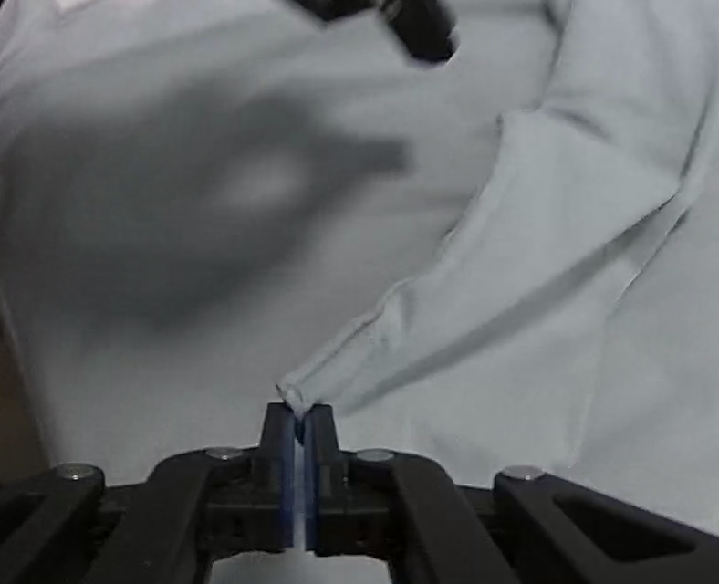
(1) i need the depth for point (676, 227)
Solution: 27.4 cm.
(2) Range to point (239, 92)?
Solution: 29.8 cm.
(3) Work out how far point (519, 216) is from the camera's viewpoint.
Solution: 25.6 cm.
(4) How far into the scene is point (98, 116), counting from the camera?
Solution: 29.0 cm.
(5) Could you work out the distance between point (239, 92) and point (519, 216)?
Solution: 13.7 cm.
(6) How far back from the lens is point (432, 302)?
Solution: 23.8 cm.
